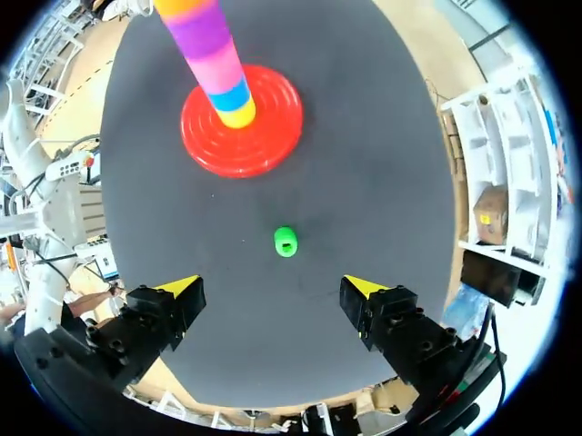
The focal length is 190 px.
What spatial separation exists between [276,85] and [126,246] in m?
0.357

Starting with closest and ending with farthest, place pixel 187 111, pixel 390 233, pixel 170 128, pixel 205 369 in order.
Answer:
pixel 187 111
pixel 170 128
pixel 390 233
pixel 205 369

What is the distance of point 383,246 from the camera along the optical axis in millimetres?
273

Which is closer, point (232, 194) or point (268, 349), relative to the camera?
point (232, 194)

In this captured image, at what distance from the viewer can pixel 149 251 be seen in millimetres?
261

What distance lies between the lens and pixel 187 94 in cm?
23.7

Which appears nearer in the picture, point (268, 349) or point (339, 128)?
point (339, 128)

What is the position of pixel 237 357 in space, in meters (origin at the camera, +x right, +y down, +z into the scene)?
(-0.081, 0.281, 0.288)

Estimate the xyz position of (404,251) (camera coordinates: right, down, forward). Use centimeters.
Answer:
(21.3, 6.6, 27.5)

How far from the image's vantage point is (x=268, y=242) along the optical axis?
0.265 metres

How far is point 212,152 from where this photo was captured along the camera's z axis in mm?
227

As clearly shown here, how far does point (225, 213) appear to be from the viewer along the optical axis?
259 millimetres

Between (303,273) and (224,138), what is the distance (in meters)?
0.218

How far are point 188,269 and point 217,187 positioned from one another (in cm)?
13.5

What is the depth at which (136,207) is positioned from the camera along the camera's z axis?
0.253 meters

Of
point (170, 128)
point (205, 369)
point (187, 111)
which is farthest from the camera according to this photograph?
point (205, 369)

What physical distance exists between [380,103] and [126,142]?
438 mm

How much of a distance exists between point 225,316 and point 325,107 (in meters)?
0.365

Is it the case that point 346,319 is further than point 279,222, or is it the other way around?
point 346,319

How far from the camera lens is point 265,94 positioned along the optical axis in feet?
0.723

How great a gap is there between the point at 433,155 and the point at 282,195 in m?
0.293

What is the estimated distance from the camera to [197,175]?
0.827ft

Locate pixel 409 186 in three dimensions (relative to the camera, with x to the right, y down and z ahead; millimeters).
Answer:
(215, -43, 265)
